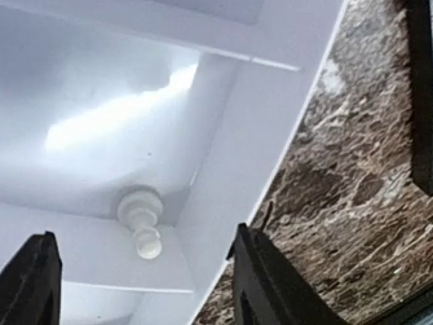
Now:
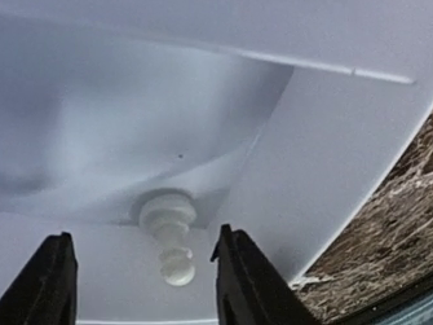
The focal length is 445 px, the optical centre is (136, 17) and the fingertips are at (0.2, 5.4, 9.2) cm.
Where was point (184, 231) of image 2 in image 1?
[153, 219]
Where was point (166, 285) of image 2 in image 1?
[140, 260]
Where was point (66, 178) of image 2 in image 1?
[59, 171]
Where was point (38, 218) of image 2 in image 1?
[34, 209]
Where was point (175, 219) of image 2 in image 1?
[146, 208]
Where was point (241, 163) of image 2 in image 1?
[197, 167]
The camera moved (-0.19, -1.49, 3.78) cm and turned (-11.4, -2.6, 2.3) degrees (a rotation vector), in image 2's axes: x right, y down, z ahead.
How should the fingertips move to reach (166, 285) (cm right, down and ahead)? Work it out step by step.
In image 1: (140, 260)
Lens distortion: large, but it has little effect on this depth
Without the rotation = (140, 260) rotated by (11.4, 2.6, -2.3) degrees = (166, 155)
Parallax in y = 155 − 285 = -130 px
Pixels from centre = 155 − 17 = 138 px
Depth = (focal length × move down − pixels from centre × move ahead) ÷ parallax = (445 × (-1.49) − 138 × 3.78) ÷ (-130) = (-663.05 − 521.64) ÷ (-130) = -1184.69 ÷ (-130) = 9.1 cm
Right of the camera ≈ 0.7 cm
Down from the camera ≈ 6.3 cm
Offset = (right, down, depth) − fingertips = (0.7, 6.3, 9.1) − (0.2, 5.4, 9.2) = (0.5, 0.9, -0.1) cm
If I closed now, would that point be between the fingertips? yes
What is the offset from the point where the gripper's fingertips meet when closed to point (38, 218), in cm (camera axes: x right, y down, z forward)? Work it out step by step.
In image 1: (34, 209)
Lens distortion: large, but it has little effect on this depth
Without the rotation = (34, 209) rotated by (11.4, 2.6, -2.3) degrees = (66, 113)
Parallax in y = 113 − 218 = -105 px
Pixels from centre = 113 − 17 = 96 px
Depth = (focal length × move down − pixels from centre × move ahead) ÷ parallax = (445 × (-1.49) − 96 × 3.78) ÷ (-105) = (-663.05 − 362.88) ÷ (-105) = -1025.93 ÷ (-105) = 9.8 cm
Right of the camera ≈ -2.4 cm
Down from the camera ≈ 4.8 cm
Offset = (right, down, depth) − fingertips = (-2.4, 4.8, 9.8) − (0.2, 5.4, 9.2) = (-2.6, -0.6, 0.6) cm
If I closed now, would that point be between the fingertips? maybe
